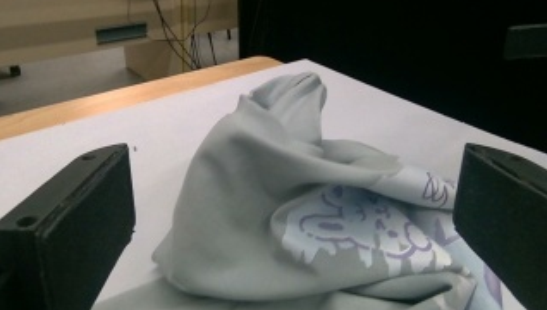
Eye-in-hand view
(1) what depth is the surface at (396, 255) at
Say it as you would aloud.
Solution: Twenty centimetres
(2) Looking at this photo, what's the depth of the surface at (205, 95)? Say it as you would aloud.
Solution: Forty-eight centimetres
(3) Depth of the surface at (112, 81) from the viewer? Say it as you would aloud.
Solution: One hundred eighty centimetres
(4) Depth to the surface at (198, 111), please. Say it as you would aloud.
Solution: Forty-four centimetres
(5) Estimate the true distance between the surface at (21, 195) and the surface at (112, 81). Say it as you would aloud.
Solution: One hundred sixty-six centimetres
